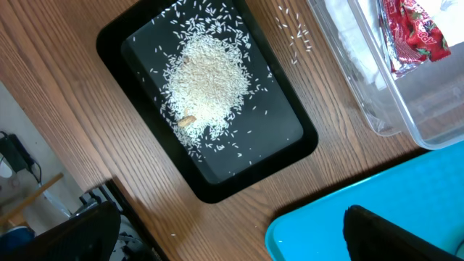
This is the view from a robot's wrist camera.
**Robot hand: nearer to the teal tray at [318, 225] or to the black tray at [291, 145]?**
the black tray

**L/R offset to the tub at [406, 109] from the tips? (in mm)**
right: 172 millimetres

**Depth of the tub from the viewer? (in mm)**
~231 millimetres

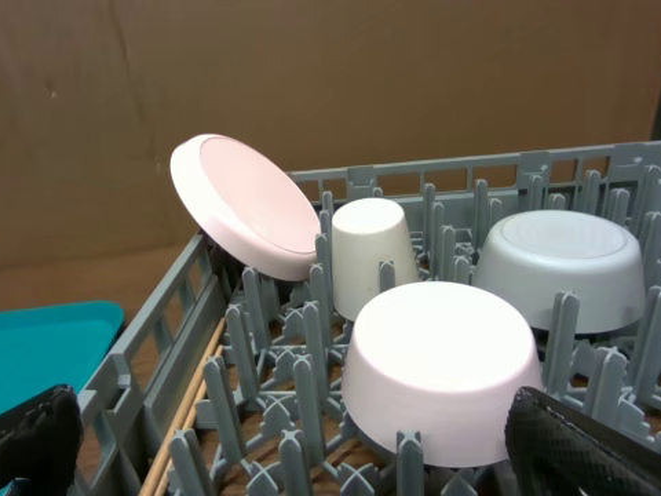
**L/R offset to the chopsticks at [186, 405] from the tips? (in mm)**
left: 75 millimetres

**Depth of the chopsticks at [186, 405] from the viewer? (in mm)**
~311 millimetres

